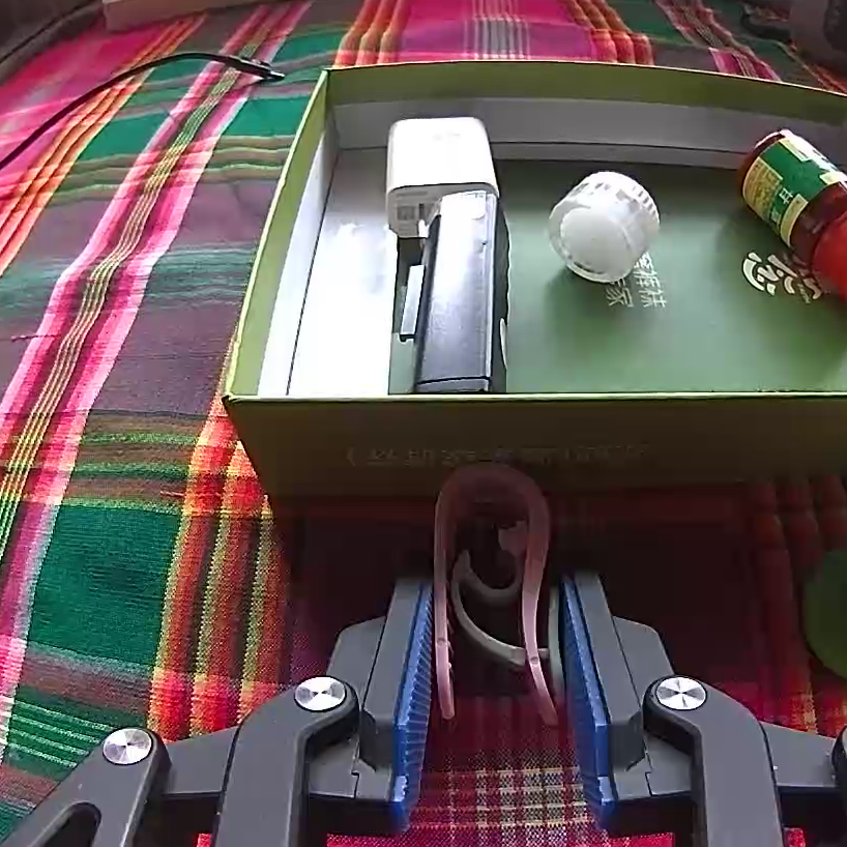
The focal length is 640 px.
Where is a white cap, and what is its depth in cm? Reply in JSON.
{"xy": [604, 224], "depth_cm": 16.2}
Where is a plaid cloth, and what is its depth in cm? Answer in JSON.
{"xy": [6, 348], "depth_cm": 16.1}
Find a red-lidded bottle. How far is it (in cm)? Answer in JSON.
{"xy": [824, 213], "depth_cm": 16.8}
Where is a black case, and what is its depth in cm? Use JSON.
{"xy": [457, 296], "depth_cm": 13.6}
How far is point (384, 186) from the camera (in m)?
0.20
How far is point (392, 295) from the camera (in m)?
0.17
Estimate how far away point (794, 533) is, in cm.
13.6
